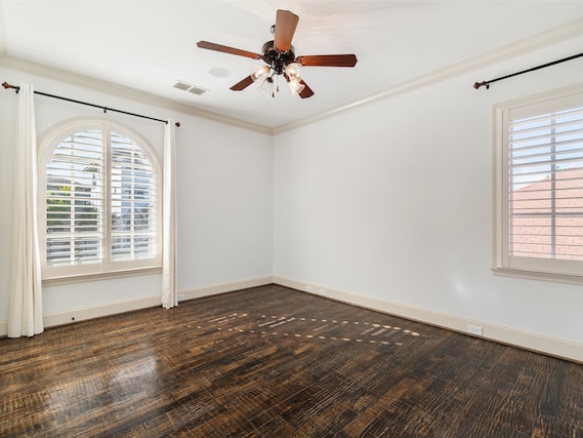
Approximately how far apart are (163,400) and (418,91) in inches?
164

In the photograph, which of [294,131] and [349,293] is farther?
[294,131]

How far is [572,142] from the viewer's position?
2.66 meters

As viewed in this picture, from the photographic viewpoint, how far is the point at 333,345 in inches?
123

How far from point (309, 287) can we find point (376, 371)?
2.64m

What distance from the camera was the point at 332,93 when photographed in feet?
13.7

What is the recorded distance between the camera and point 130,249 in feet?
14.0

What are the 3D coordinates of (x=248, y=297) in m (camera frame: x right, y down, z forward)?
(-0.68, 1.27, 4.90)

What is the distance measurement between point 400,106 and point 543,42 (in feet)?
4.99

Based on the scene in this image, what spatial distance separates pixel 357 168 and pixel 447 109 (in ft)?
4.62

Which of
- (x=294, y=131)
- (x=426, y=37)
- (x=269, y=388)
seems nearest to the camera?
(x=269, y=388)

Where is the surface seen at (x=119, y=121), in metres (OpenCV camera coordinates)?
(-2.31, -1.31, 4.16)

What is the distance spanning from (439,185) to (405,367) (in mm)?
2108

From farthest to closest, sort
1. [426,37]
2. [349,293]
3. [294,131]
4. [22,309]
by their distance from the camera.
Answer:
[294,131], [349,293], [22,309], [426,37]

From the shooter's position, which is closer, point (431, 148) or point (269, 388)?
point (269, 388)

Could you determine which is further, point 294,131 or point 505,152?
point 294,131

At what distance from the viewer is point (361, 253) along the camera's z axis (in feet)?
14.6

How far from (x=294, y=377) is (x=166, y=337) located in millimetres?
1634

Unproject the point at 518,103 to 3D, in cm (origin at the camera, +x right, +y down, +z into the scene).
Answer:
(230, -117, 296)

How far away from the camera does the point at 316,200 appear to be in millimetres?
5159

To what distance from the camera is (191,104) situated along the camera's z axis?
4726mm

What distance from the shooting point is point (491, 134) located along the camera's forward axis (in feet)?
10.3

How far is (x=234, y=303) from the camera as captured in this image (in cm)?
462
